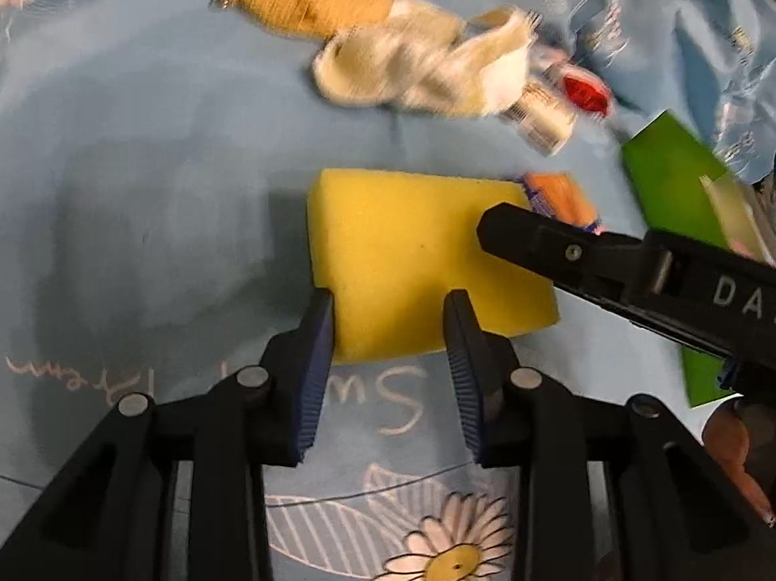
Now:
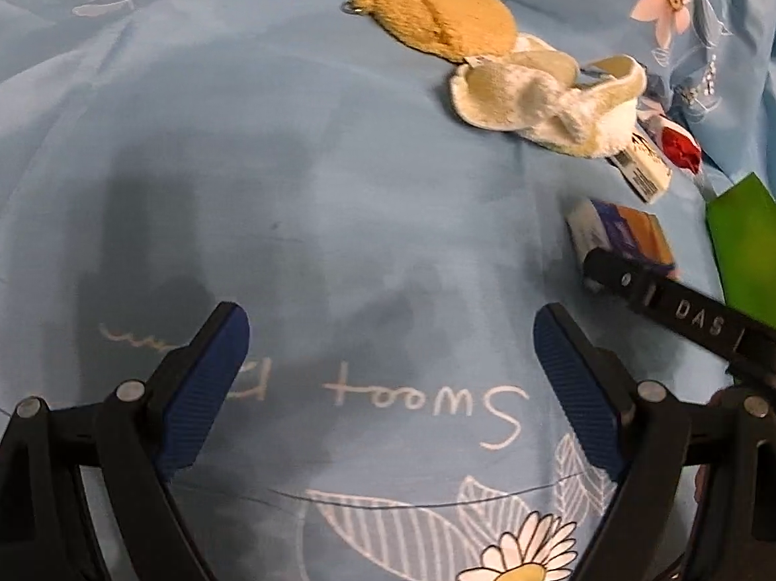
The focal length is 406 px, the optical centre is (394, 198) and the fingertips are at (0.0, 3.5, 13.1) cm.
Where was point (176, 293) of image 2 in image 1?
[68, 318]
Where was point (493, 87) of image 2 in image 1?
[361, 59]
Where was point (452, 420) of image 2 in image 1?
[344, 409]
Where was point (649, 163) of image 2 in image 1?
[547, 113]
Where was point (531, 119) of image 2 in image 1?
[401, 85]
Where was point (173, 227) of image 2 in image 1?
[59, 254]
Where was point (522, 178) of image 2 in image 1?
[401, 149]
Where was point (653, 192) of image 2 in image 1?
[555, 142]
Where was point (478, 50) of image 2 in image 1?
[347, 23]
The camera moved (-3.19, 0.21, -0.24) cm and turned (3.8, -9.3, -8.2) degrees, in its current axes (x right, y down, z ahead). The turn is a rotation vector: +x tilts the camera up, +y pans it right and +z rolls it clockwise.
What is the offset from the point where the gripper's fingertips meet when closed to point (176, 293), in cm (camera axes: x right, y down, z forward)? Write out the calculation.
Same point in image 1: (68, 318)
Lens distortion: too large to triangulate
Estimated depth ≈ 13.5 cm
Right of the camera ≈ -8.3 cm
Down from the camera ≈ 3.6 cm
Offset = (right, down, depth) - fingertips = (-8.3, 3.6, 13.5) - (0.0, 3.5, 13.1) = (-8.3, 0.1, 0.4) cm
Between the fingers? no
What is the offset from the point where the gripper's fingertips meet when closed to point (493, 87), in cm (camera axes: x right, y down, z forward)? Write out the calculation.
Same point in image 1: (361, 59)
Lens distortion: too large to triangulate
Estimated depth ≈ 23.8 cm
Right of the camera ≈ 6.1 cm
Down from the camera ≈ -6.9 cm
Offset = (right, down, depth) - fingertips = (6.1, -6.9, 23.8) - (0.0, 3.5, 13.1) = (6.1, -10.4, 10.7) cm
Between the fingers? no
